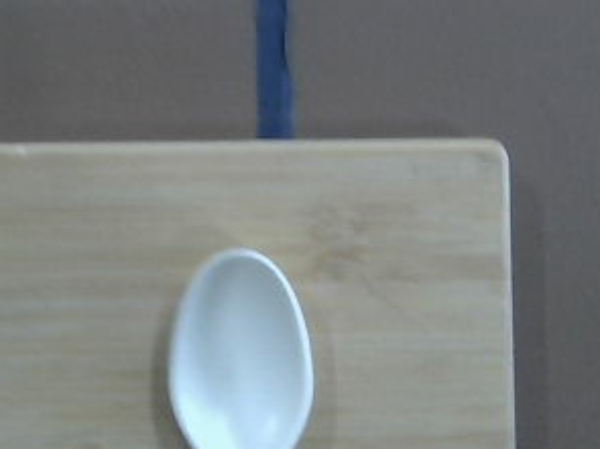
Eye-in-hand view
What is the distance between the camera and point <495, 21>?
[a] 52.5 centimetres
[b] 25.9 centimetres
b
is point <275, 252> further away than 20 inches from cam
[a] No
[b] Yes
a
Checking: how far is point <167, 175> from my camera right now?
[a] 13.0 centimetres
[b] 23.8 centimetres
b
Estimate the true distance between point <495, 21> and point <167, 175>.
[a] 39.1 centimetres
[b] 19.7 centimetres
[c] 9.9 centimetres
c
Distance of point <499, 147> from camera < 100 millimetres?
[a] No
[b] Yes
a
